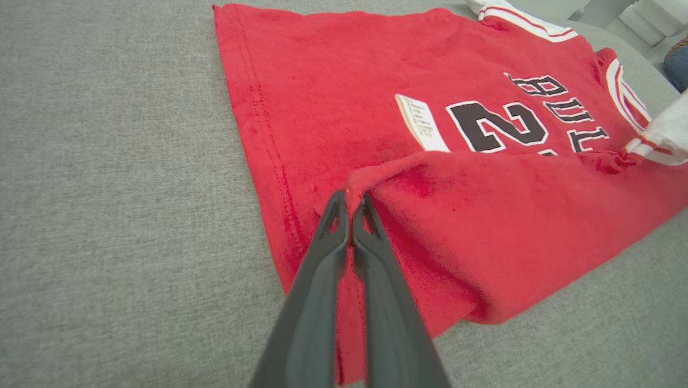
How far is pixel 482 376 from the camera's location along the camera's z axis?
13.0 centimetres

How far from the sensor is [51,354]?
0.310 feet

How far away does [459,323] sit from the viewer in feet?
0.448

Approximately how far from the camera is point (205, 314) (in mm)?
112

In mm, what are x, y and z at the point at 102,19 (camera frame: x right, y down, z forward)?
(-161, -116, 165)

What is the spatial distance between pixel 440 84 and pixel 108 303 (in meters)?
0.237

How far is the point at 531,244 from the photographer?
0.507 feet

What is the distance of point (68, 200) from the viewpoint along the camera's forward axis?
0.116m

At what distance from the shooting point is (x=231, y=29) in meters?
0.180

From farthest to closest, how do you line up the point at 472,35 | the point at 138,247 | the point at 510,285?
the point at 472,35 > the point at 510,285 > the point at 138,247

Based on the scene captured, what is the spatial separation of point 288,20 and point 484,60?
17.4 cm

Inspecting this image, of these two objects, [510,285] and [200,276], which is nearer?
[200,276]

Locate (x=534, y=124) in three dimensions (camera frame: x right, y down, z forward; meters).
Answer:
(0.151, -0.055, 0.210)

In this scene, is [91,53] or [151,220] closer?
[151,220]

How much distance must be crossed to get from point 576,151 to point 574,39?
0.208 metres

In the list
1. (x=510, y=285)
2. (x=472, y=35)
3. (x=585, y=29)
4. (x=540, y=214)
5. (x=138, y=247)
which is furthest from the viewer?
(x=585, y=29)

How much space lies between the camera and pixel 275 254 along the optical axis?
124mm

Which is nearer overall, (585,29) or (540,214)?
(540,214)

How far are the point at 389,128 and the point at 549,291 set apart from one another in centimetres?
13.0

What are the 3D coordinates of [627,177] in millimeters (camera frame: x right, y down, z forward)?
(225, -13, 206)

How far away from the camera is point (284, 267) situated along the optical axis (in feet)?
0.399

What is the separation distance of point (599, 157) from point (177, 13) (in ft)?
1.091

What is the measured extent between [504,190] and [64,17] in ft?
0.991
